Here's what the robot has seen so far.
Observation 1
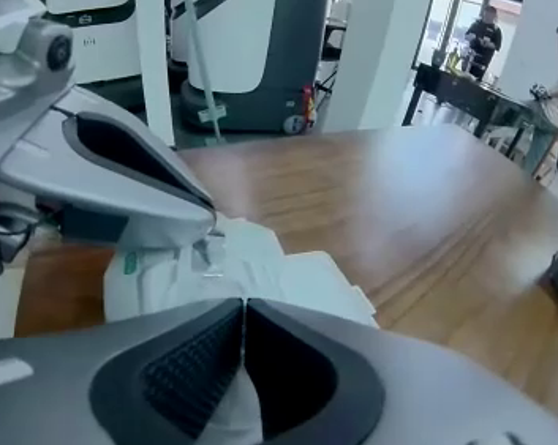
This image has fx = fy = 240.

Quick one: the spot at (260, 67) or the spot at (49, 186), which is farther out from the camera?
the spot at (260, 67)
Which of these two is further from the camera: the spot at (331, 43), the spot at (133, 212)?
the spot at (331, 43)
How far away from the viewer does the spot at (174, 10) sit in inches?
47.6 inches
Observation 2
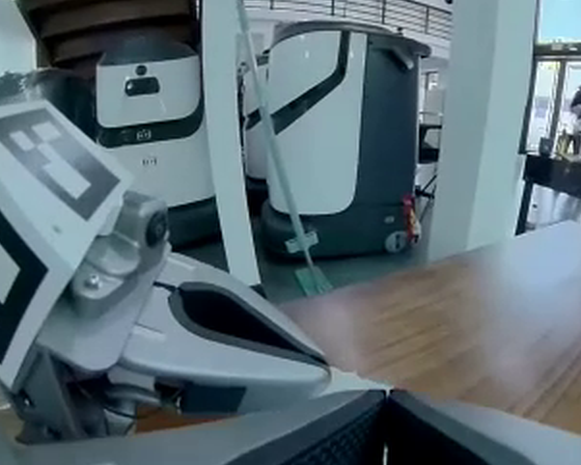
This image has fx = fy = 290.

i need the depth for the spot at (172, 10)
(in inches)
73.9 inches
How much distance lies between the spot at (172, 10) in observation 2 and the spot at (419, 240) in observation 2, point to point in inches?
90.9 inches
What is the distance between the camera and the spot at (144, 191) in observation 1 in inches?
3.6 inches
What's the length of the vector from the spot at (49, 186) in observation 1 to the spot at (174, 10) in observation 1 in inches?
79.7 inches
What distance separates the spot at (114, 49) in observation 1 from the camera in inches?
36.5 inches
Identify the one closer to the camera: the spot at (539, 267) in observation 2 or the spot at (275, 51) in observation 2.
the spot at (539, 267) in observation 2
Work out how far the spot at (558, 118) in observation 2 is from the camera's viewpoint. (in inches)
170.4 inches
